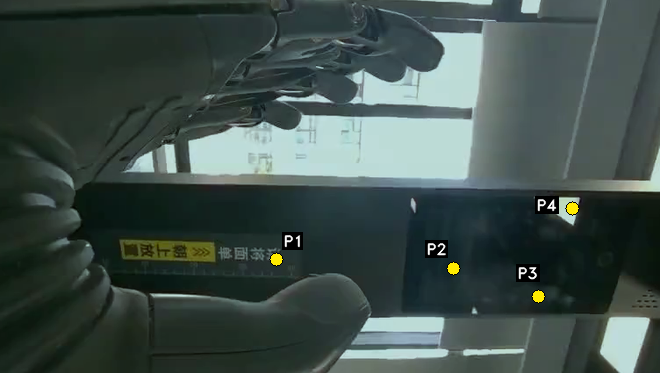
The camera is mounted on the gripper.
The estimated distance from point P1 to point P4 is 0.290m.
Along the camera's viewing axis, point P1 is 0.344m out.
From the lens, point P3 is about 0.379m away.
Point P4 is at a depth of 0.360m.
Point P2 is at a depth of 0.363m.
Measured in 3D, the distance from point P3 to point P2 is 0.102m.
